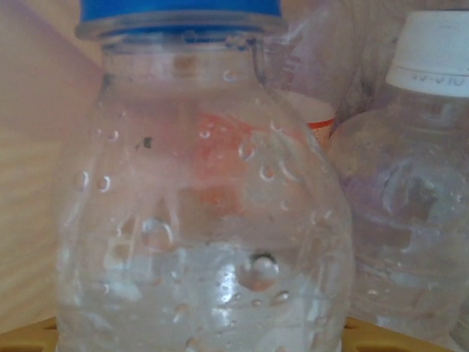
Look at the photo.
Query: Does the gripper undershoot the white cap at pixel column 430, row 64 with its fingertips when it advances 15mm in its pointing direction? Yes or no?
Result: Yes.
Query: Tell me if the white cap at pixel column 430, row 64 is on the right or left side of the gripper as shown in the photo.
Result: Right.
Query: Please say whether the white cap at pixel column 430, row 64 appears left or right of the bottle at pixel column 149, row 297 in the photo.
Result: Right.
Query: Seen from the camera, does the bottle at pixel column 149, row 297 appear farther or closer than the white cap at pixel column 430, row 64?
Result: Closer.
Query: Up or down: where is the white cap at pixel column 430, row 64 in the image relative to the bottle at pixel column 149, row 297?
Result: Up.
